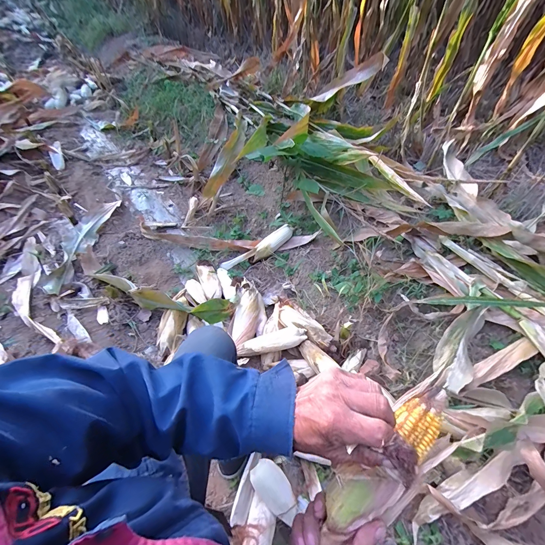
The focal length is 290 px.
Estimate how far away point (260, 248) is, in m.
1.255
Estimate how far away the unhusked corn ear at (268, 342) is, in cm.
97.3
